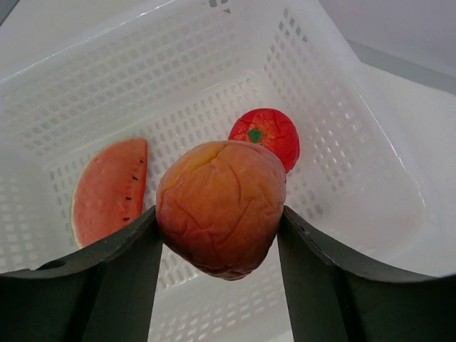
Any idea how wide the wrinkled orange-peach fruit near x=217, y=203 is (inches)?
approximately 2.1 in
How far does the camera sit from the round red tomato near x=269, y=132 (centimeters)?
approximately 22.4 cm
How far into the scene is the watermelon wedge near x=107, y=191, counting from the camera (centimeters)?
approximately 26.1 cm
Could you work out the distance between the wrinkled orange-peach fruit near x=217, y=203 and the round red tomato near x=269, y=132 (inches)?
approximately 5.0 in
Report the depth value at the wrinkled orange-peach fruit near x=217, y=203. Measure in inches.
approximately 4.4 in
